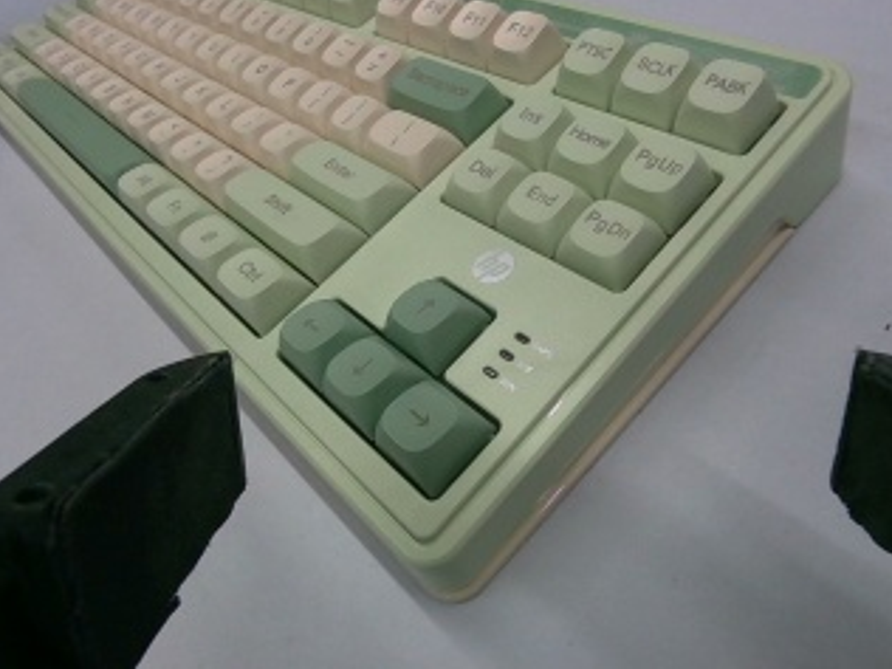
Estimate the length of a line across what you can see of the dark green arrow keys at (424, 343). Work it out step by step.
Real size: about 3.6 cm
Endpoints: (348, 423), (467, 299)
Size in pixels = sqrt((467 - 348)^2 + (423 - 299)^2) = 172 px
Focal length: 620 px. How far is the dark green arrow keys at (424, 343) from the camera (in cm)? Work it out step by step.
Depth = focal length * real size / size in pixels = 620 * 3.6 / 172 = 13.0 cm
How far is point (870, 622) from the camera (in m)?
0.105
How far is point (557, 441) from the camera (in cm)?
11.8
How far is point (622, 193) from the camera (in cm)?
13.6
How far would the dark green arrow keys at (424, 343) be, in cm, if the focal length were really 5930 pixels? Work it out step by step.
Depth = focal length * real size / size in pixels = 5930 * 3.6 / 172 = 124.1 cm
